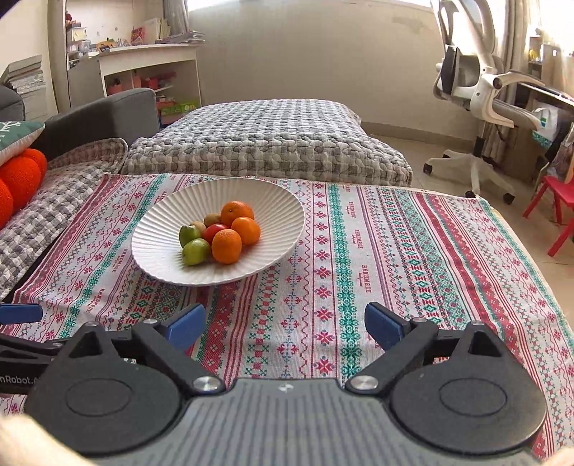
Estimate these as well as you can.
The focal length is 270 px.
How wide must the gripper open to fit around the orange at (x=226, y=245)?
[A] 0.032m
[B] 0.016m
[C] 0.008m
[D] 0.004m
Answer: A
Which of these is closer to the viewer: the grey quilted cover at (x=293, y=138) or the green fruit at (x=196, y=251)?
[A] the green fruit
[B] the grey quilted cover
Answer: A
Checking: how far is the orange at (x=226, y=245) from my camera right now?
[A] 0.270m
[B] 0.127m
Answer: A
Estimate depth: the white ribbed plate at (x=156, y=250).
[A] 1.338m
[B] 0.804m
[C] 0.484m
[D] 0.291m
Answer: D
